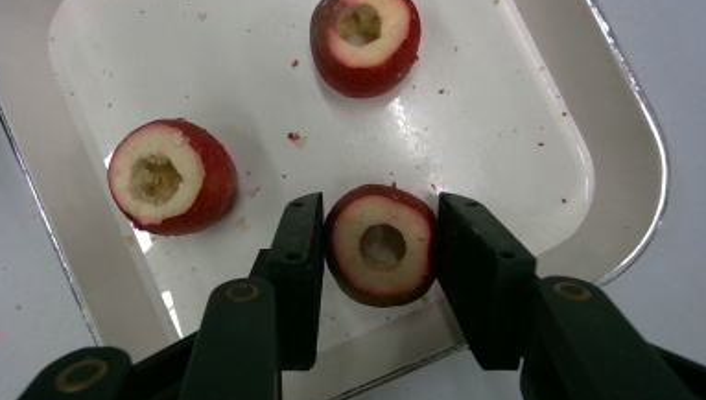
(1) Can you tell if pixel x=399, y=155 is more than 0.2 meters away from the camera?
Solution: no
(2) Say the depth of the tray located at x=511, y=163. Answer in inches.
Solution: 4.5 inches
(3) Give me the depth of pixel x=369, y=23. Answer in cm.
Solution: 10.1 centimeters
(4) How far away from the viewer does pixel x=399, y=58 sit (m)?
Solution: 0.098 meters
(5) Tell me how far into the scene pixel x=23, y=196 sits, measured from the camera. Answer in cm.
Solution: 12.5 centimeters
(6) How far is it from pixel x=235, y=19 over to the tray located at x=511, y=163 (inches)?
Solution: 3.6 inches
